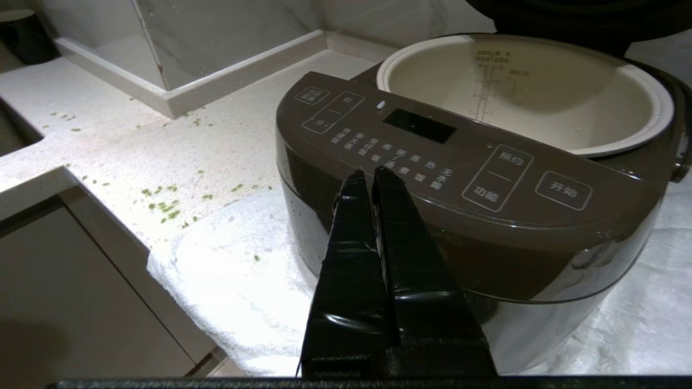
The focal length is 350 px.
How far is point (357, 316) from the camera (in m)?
0.077
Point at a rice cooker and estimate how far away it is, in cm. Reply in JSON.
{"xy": [464, 216], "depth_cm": 15.9}
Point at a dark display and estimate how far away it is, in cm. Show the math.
Pixel: (418, 125)
Edge pixels: (389, 114), (450, 136)
Span in pixels = sqrt((450 - 389)^2 + (136 - 114)^2) = 65 px
Real span: about 4.0 cm
Depth = focal length * real span / span in pixels = 350 * 4.0 / 65 = 21.5 cm
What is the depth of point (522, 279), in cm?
15.8
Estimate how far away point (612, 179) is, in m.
0.164
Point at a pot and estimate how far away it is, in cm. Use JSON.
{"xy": [540, 92], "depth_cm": 39.1}
